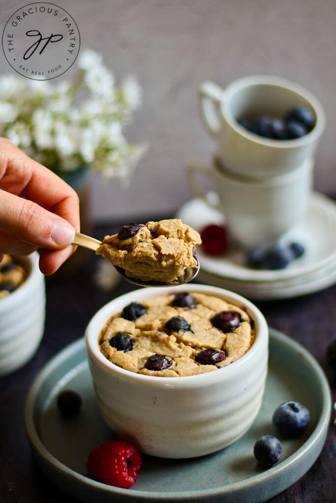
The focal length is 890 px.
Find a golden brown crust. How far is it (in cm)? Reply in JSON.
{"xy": [178, 341], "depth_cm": 44.6}
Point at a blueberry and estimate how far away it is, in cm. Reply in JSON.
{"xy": [290, 419], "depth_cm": 44.9}
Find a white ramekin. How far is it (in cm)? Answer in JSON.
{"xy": [179, 397], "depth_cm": 41.6}
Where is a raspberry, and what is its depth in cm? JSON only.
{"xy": [114, 463], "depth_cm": 42.2}
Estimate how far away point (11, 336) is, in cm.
50.1
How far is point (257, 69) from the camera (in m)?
0.669
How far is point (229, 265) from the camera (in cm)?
59.8
